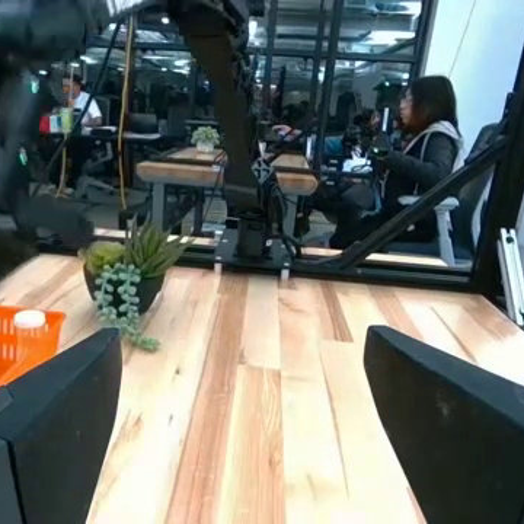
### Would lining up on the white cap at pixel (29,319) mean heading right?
no

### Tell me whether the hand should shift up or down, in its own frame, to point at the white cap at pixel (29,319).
Move the gripper down.

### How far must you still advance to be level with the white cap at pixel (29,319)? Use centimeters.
Around 28.1 centimeters forward.

